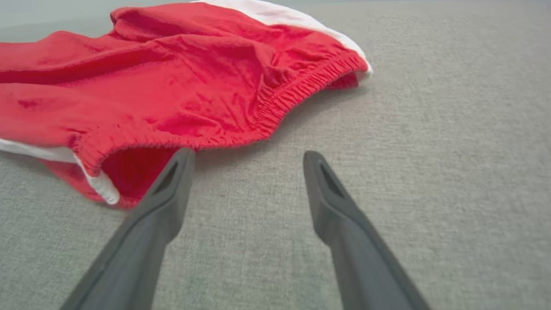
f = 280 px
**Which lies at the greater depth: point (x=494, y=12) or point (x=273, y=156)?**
Point (x=494, y=12).

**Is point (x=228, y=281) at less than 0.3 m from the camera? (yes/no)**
Yes.

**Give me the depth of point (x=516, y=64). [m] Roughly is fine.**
0.22 m.

